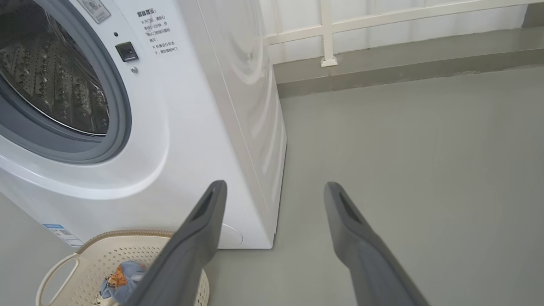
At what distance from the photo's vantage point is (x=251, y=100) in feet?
1.51

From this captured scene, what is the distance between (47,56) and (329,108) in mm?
848

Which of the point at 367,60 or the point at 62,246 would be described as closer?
the point at 62,246

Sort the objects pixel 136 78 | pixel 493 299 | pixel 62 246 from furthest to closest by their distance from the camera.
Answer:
pixel 62 246
pixel 493 299
pixel 136 78

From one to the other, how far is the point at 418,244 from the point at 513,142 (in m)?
0.42

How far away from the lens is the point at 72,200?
498mm

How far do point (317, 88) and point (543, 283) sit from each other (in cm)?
86.8

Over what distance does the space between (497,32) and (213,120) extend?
1.31 m

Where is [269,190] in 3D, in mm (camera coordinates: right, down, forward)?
(-5, 83, 543)

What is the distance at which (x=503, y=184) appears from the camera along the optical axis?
0.55 meters

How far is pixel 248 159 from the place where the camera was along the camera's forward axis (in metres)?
0.41

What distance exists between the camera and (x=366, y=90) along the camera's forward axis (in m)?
1.01

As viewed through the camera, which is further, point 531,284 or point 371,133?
point 371,133

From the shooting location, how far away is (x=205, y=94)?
1.001ft

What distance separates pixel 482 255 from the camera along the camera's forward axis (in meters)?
0.45

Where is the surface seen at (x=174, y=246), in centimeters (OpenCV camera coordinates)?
(-2.9, 2.8, 7.3)

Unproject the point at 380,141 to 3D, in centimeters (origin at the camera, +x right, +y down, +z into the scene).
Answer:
(32.7, -3.2, 75.0)

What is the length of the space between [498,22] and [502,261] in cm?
107.8

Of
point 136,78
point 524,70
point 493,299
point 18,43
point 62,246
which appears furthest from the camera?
point 524,70

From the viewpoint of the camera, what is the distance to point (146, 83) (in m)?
0.32

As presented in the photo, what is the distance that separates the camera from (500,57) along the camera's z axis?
88.5 centimetres

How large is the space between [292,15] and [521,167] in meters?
0.92

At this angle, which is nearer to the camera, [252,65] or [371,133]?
[252,65]
